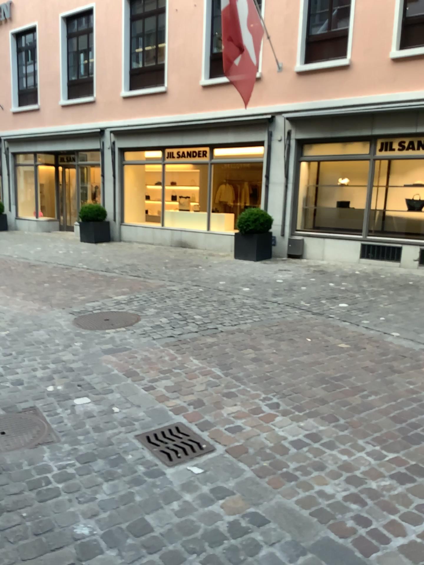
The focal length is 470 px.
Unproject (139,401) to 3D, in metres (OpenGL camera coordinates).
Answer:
(-0.48, -0.84, -3.13)

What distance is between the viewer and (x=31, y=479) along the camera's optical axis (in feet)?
7.27

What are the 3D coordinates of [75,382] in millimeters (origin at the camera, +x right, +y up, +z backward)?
(-996, -773, -3430)

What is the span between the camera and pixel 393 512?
6.65ft

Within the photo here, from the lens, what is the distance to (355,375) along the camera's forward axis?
3600 mm

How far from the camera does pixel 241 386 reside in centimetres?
340

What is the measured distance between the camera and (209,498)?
210cm

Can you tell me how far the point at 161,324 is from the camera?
4988 mm

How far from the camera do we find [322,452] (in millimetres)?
2498

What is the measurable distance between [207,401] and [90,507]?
4.05ft

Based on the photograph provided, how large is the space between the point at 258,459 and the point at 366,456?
57 centimetres

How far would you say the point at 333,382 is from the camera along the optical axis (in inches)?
136

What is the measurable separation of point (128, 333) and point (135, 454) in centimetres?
227

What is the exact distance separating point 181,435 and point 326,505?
0.93m

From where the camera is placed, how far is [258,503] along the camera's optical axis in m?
2.08

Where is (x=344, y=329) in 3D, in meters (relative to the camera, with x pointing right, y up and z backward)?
(1.39, -0.55, -4.89)
